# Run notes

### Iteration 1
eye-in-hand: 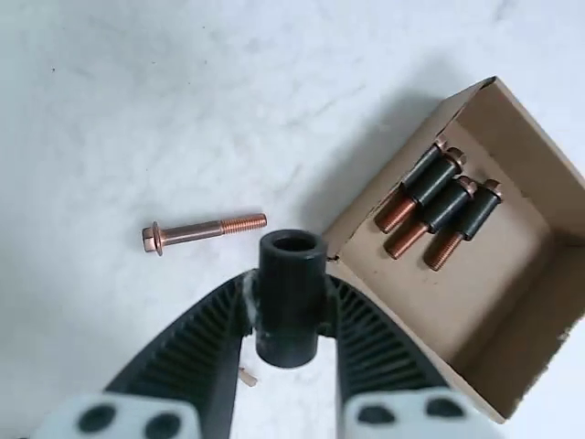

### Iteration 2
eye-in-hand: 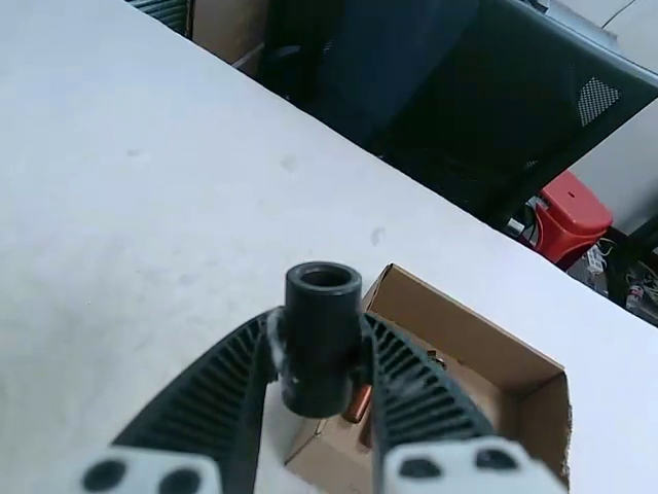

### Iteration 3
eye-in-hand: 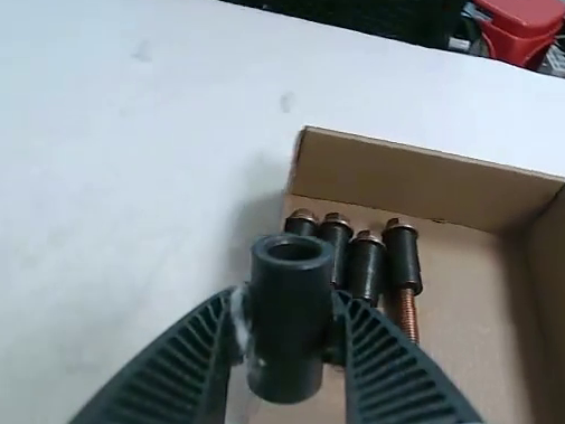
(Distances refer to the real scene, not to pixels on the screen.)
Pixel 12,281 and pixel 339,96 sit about 25 centimetres from each other.
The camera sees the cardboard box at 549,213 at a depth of 29 centimetres.
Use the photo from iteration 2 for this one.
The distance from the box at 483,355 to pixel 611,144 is 190 centimetres.
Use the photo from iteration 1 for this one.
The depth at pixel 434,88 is 30 centimetres.
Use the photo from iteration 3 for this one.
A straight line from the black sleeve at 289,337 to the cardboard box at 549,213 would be 23 centimetres long.
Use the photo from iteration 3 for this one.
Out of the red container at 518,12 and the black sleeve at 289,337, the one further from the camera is the red container.
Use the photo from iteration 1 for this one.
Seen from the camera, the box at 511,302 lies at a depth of 32 centimetres.
